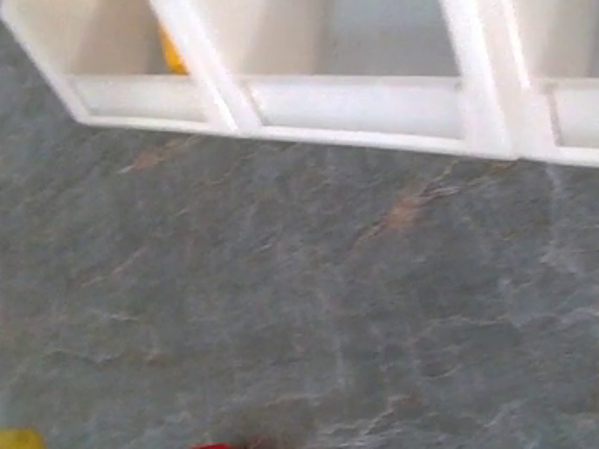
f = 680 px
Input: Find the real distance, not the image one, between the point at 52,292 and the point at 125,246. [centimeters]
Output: 6.9cm
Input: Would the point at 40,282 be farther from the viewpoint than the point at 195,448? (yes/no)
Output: yes
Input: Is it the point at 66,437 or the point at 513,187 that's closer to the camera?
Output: the point at 513,187
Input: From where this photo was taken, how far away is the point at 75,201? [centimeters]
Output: 41.1cm
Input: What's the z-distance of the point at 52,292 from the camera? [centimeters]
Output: 41.4cm
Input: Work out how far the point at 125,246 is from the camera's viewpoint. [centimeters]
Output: 37.5cm
